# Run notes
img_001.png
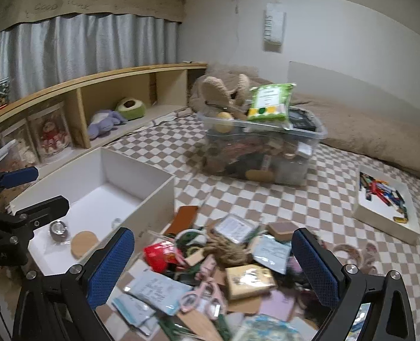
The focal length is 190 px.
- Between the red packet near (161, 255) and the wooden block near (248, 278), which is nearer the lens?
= wooden block
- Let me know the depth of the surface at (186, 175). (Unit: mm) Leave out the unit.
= 587
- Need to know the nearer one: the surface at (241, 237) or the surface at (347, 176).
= surface at (241, 237)
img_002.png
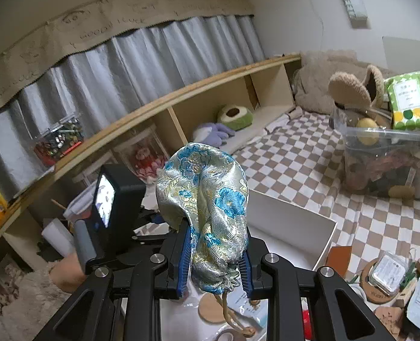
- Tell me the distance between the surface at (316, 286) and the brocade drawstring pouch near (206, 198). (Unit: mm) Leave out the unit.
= 77
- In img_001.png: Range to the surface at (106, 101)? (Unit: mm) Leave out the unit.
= 865
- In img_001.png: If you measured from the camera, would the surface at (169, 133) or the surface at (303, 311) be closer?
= surface at (303, 311)
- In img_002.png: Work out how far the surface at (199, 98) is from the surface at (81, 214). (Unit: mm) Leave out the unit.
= 736
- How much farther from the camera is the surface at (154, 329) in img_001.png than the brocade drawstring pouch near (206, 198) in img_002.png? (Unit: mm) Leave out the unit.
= 90
